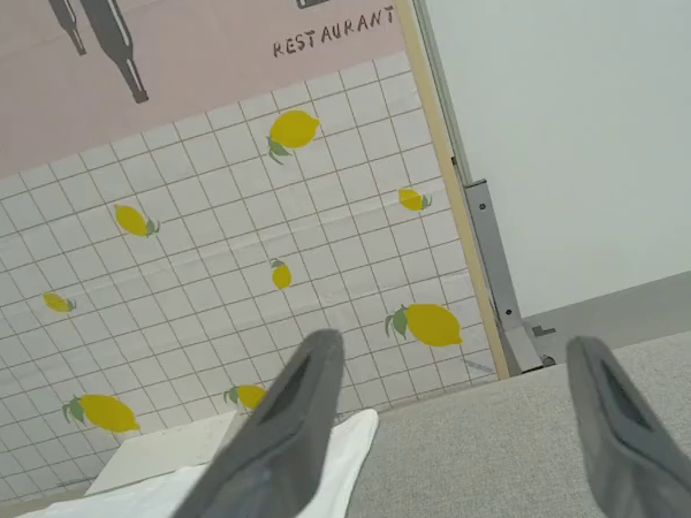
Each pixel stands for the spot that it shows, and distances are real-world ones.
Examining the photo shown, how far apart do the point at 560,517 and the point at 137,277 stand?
82.8 cm

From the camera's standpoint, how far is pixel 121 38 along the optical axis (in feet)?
2.785

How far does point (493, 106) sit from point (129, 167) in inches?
23.47

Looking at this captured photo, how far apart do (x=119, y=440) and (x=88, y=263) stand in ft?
1.134

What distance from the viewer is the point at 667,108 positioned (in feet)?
3.107

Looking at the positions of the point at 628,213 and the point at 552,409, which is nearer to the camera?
the point at 552,409

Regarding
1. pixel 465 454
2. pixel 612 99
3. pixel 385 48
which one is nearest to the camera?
pixel 465 454

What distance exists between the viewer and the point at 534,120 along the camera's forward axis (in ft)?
3.230

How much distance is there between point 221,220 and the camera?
0.919 meters

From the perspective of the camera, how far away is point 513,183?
3.366ft

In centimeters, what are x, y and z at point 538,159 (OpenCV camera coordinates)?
(35.1, -18.2, 100.6)

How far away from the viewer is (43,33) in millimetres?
859

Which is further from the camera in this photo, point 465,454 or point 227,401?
point 227,401

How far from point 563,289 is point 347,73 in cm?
59.5

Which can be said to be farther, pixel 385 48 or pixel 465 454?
pixel 385 48

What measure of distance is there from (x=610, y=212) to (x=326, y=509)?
2.883ft

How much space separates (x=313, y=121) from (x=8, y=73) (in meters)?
0.432

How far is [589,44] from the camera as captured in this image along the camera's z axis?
3.058 feet

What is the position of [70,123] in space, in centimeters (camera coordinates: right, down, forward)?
(-39.2, -19.4, 89.7)

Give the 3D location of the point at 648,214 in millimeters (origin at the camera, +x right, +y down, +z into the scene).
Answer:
(575, -87, 1012)

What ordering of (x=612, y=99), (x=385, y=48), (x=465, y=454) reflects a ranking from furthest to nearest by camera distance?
(x=612, y=99)
(x=385, y=48)
(x=465, y=454)

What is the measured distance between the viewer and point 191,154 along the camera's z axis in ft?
2.924

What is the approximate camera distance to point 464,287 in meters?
0.904
